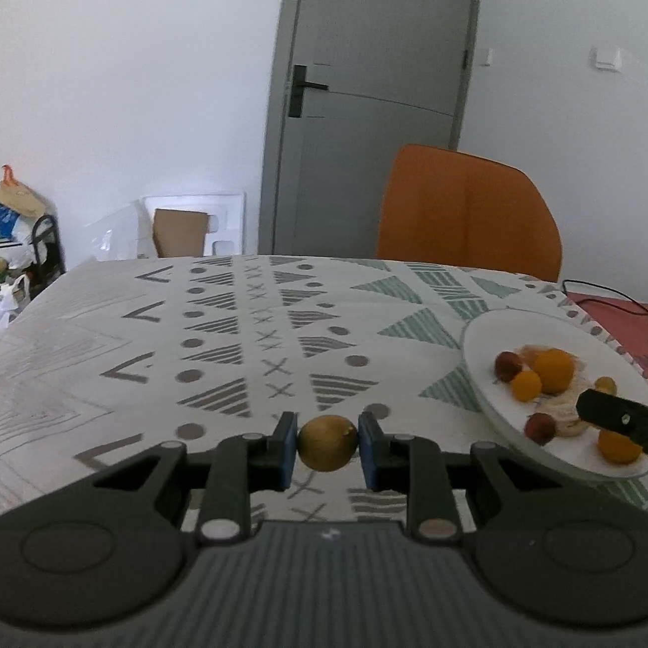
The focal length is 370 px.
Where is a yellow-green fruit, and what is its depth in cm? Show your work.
Position in the image: (326, 439)
Endpoints: (327, 415), (327, 471)
Span in the image = 471 − 415 = 56 px
Actual span ≈ 2.1 cm
Depth = focal length × actual span / span in the image = 370 × 2.1 / 56 = 13.9 cm
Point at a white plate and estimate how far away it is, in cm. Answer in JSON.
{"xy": [509, 329], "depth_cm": 32.3}
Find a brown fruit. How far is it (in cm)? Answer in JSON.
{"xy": [539, 428], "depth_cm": 22.6}
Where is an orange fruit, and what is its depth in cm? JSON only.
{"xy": [553, 365], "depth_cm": 27.3}
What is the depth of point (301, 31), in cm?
115.3
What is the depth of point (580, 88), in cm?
78.4
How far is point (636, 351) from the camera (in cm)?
40.2
